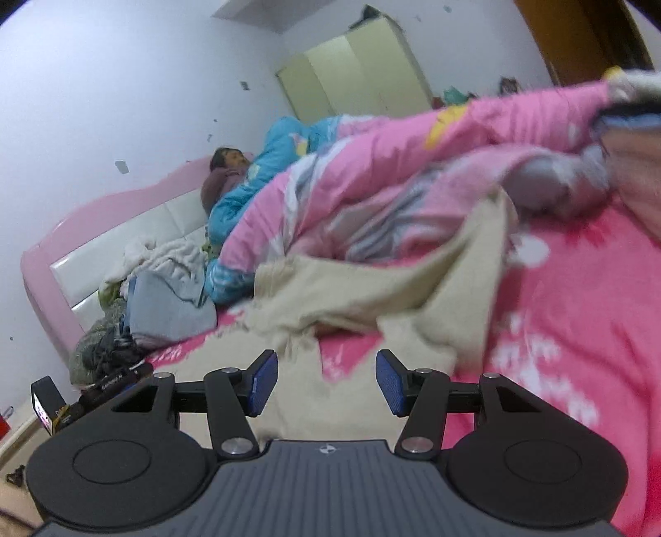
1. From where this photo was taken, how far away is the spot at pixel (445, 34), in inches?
65.7 in
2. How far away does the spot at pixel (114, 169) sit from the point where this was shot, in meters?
1.138 m
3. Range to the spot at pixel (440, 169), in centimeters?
57.6 cm
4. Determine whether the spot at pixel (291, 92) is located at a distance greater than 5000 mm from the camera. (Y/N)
N
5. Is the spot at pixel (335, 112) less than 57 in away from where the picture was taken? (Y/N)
N
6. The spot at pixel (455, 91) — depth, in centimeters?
184.4 cm
